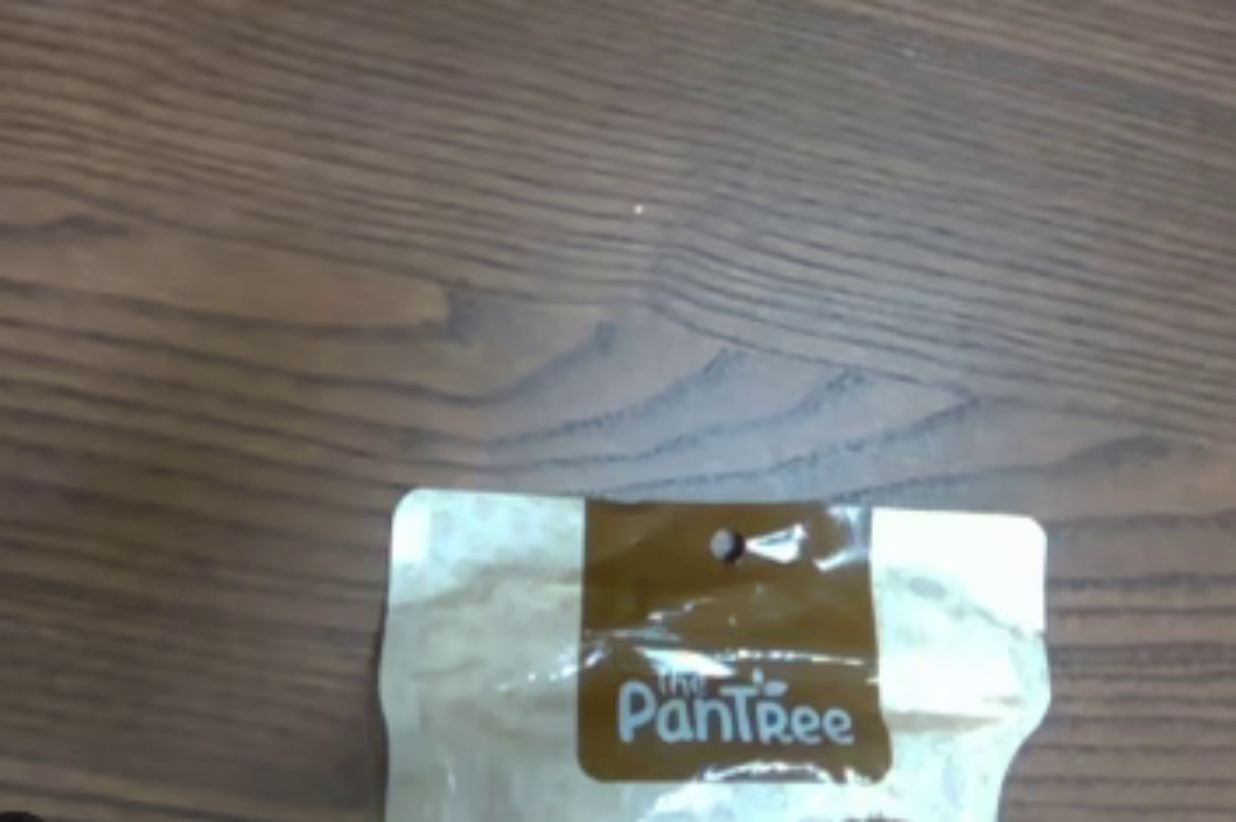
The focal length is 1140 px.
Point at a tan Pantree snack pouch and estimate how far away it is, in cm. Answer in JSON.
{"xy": [719, 690], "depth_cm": 25.2}
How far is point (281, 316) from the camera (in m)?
0.26
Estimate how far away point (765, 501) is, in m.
0.28
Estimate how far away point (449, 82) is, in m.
0.27
